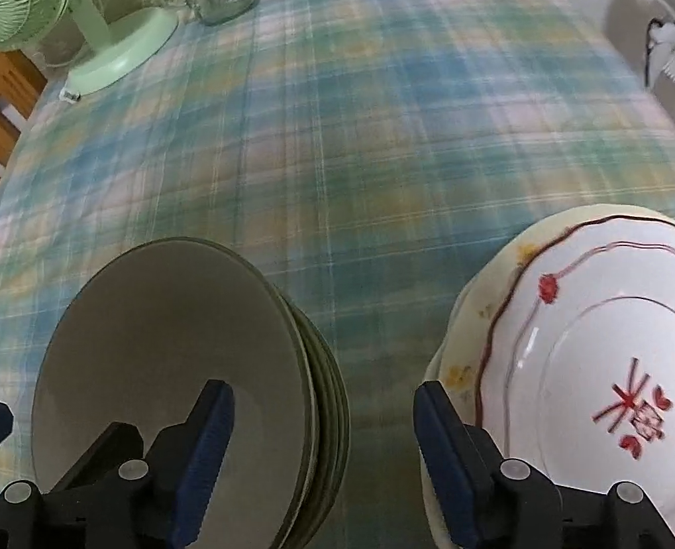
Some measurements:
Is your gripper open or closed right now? Open
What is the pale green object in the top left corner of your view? A small fan
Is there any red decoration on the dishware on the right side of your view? Yes, the top plate on the right has red decoration.
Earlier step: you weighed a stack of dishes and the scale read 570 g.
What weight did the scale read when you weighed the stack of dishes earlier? The scale read 570 g.
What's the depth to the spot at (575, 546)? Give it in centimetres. 6.2
